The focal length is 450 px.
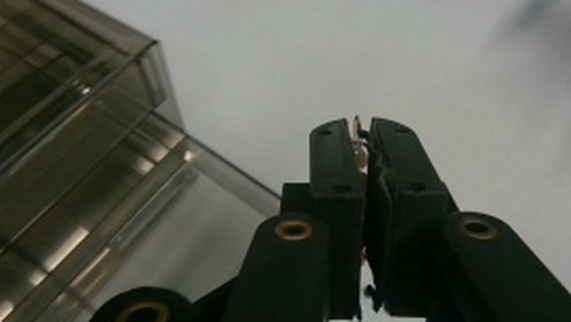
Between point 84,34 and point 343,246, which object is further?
point 84,34

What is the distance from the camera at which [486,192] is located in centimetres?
25.6

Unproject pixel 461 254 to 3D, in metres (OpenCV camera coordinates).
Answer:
(0.026, 0.014, 0.066)

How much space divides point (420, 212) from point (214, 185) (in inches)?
7.39

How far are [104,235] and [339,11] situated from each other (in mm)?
225

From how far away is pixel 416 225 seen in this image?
7.8 cm

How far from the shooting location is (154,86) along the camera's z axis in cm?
18.1

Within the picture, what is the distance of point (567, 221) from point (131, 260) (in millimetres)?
238

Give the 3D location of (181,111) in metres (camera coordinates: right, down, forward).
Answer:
(-0.063, -0.031, 0.280)

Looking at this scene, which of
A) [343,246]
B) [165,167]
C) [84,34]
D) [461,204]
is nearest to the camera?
[343,246]

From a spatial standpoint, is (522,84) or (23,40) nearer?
(23,40)

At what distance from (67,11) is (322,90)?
15.8cm

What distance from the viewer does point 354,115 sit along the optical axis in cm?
28.2

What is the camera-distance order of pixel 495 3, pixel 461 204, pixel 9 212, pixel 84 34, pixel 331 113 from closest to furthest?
pixel 9 212 < pixel 84 34 < pixel 461 204 < pixel 331 113 < pixel 495 3

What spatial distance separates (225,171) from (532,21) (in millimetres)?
260

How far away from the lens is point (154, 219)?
0.799 ft

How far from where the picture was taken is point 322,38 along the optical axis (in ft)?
1.031

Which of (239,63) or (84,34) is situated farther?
(239,63)

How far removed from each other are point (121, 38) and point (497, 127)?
0.743 ft

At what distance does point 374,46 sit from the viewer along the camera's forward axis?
1.023 feet

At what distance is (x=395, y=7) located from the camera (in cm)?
33.3

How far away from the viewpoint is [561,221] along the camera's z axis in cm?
24.7

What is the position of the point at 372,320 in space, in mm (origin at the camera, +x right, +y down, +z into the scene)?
(43, 78, 219)
